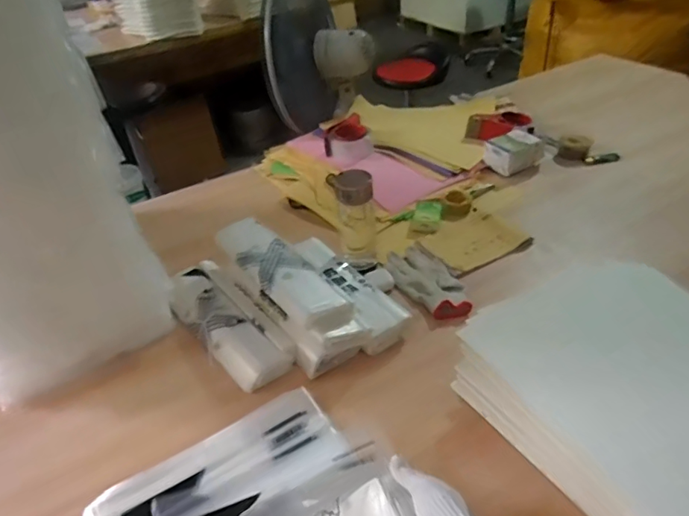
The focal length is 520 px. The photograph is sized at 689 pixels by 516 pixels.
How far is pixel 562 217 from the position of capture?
1.01m

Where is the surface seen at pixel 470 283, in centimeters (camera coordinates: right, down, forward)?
(24.2, 5.0, 100.8)

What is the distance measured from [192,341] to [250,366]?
130 millimetres

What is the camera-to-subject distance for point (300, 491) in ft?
1.93

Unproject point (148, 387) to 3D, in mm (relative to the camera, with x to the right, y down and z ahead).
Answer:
(-303, 199, 805)

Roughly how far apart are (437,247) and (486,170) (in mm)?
305

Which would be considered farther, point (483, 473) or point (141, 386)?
point (141, 386)

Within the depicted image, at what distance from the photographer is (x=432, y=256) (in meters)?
0.96

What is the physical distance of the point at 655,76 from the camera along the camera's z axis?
1.35m

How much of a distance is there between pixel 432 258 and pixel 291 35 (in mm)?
854

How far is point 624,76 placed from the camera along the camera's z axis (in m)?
1.35

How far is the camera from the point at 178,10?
2331mm

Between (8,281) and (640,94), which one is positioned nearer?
(8,281)

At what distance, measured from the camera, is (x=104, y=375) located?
32.51 inches

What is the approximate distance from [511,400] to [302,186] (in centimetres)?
74.3

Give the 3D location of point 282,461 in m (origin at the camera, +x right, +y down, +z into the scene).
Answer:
(-0.078, 0.258, 0.661)

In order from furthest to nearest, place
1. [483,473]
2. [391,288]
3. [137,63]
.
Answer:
[137,63] > [391,288] > [483,473]

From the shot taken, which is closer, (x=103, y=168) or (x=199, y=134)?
(x=103, y=168)

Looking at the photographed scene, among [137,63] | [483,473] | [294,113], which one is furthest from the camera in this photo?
[137,63]

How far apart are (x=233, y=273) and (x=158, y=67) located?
73.37 inches

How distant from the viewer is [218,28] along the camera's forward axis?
95.85 inches

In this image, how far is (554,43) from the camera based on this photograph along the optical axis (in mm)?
2346

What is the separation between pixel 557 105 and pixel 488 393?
1.09 m
